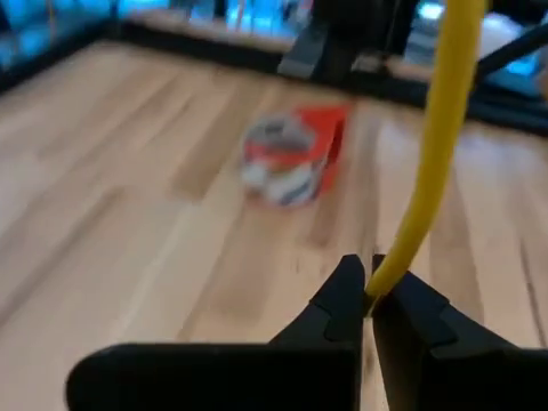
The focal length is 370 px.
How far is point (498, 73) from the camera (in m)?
0.622
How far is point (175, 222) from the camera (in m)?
0.328
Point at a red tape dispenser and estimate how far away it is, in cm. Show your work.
Location: (292, 142)
Edges: (243, 155), (338, 155)
Size in the image = 338 - 243 = 95 px
True size ~ 9.1 cm
Depth = focal length * true size / size in the image = 370 * 9.1 / 95 = 35.4 cm
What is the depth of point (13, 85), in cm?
44.3
